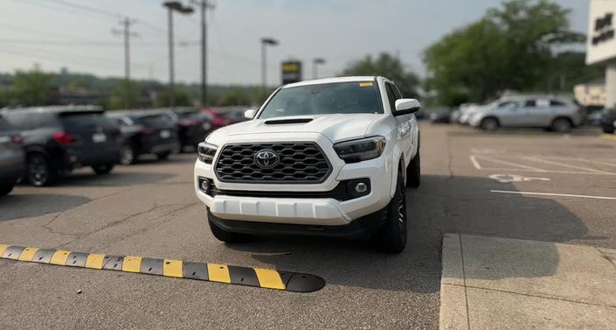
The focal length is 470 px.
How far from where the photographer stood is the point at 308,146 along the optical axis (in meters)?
4.08

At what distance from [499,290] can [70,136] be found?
9063 mm

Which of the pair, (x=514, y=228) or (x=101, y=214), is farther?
(x=101, y=214)

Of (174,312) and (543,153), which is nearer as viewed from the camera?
(174,312)

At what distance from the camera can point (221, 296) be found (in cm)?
388

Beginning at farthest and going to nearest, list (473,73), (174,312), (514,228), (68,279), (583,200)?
1. (473,73)
2. (583,200)
3. (514,228)
4. (68,279)
5. (174,312)

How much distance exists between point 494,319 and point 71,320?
10.3ft

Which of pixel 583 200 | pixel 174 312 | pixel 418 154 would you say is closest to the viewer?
pixel 174 312

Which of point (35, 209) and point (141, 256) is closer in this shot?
point (141, 256)

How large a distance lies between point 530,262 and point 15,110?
10758 mm

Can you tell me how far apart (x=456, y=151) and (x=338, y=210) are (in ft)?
37.2

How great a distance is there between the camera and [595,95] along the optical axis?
46.2 meters

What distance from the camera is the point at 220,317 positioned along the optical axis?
3527 mm

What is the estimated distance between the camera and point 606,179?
8461 mm

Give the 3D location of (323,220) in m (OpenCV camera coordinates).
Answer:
(0.13, 0.47, 3.98)

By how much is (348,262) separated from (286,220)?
891 mm

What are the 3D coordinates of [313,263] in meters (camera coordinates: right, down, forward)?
(0.05, 0.96, 4.55)

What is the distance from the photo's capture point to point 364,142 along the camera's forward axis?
409 cm

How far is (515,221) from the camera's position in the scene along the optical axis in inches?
227

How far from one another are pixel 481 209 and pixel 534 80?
41406 mm

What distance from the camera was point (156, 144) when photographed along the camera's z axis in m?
14.1

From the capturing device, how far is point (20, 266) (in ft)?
15.5

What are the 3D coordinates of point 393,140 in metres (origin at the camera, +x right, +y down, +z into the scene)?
(0.85, -0.24, 4.61)
